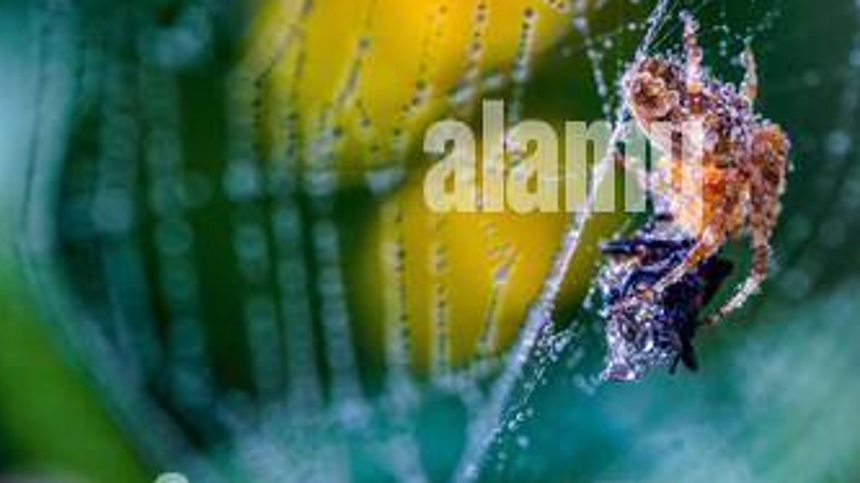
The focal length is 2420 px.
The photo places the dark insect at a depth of 13.1 centimetres.
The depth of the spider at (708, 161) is 13.3 centimetres.
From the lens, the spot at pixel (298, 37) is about 15.2 centimetres away.
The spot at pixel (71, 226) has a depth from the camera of 15.8 centimetres.
